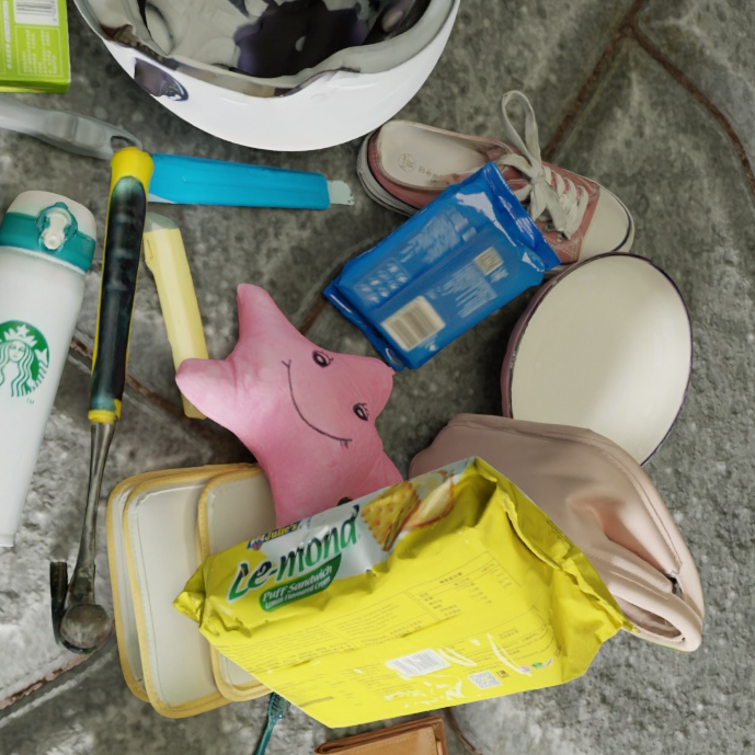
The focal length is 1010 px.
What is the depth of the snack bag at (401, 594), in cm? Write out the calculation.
Edge pixels: (175, 602), (626, 626)
Real size across the view ≈ 27.6 cm
Apparent size = √((626 - 175)² + (626 - 602)²) = 452 px
Depth = focal length · real size / apparent size = 1010 · 27.6 / 452 = 61.7 cm
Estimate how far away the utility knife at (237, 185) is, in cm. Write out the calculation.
Edge pixels: (149, 181), (353, 198)
Real size across the view ≈ 15.0 cm
Apparent size = √((353 - 149)² + (198 - 181)²) = 205 px
Depth = focal length · real size / apparent size = 1010 · 15.0 / 205 = 73.9 cm
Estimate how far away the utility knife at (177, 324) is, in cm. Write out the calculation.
Edge pixels: (154, 213), (205, 418)
Real size across the view ≈ 15.0 cm
Apparent size = √((205 - 154)² + (418 - 213)²) = 211 px
Depth = focal length · real size / apparent size = 1010 · 15.0 / 211 = 71.8 cm
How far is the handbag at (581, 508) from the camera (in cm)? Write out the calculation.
Edge pixels: (420, 452), (699, 647)
Real size across the view ≈ 24.8 cm
Apparent size = √((699 - 420)² + (647 - 452)²) = 340 px
Depth = focal length · real size / apparent size = 1010 · 24.8 / 340 = 73.7 cm
